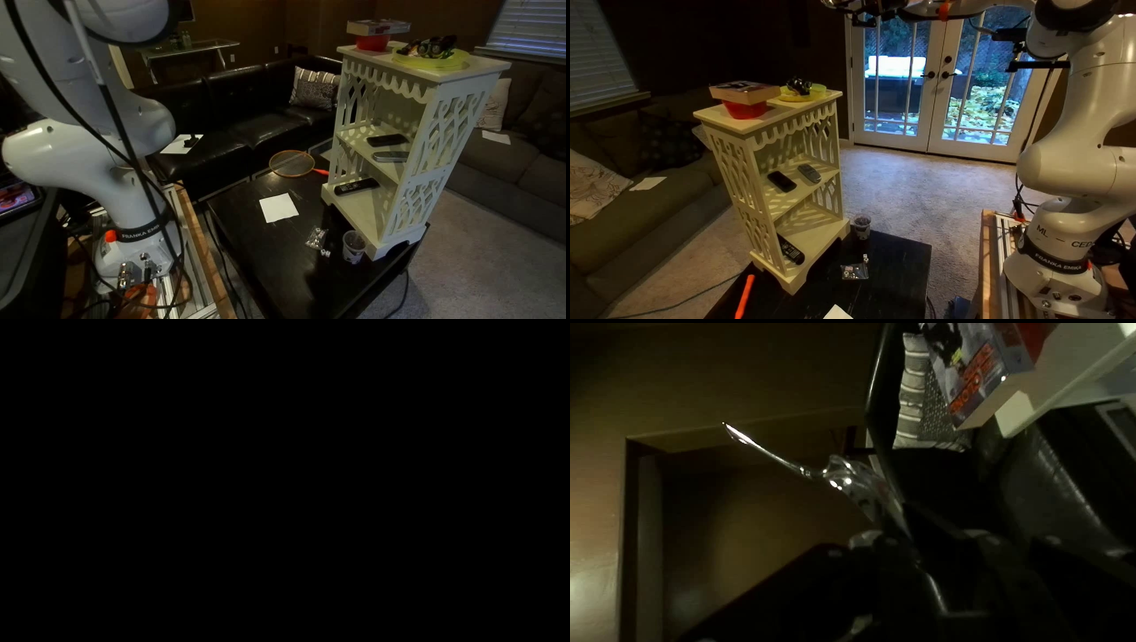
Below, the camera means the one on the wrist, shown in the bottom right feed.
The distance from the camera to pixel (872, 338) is 2.2m.
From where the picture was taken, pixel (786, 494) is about 3.6m away.
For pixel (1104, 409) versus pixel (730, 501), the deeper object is pixel (730, 501).
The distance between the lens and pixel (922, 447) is 1.9m.
